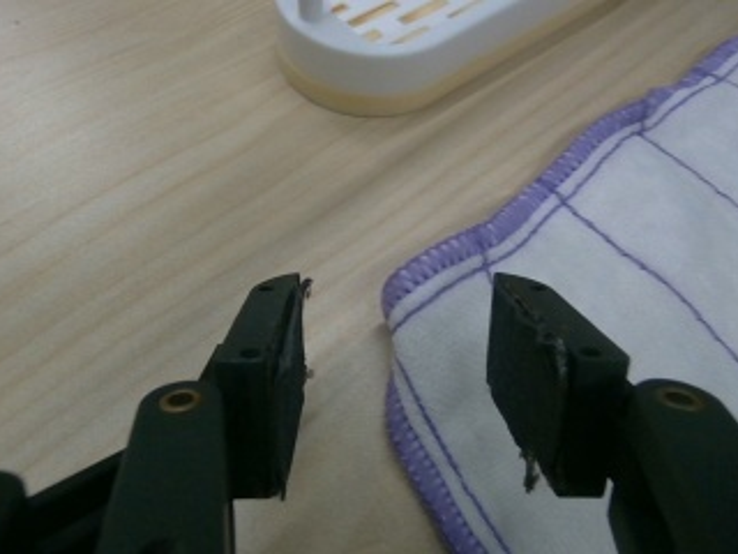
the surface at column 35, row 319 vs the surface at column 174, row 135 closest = The surface at column 35, row 319
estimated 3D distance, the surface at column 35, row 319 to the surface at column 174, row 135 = 3 in
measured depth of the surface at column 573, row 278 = 6 in
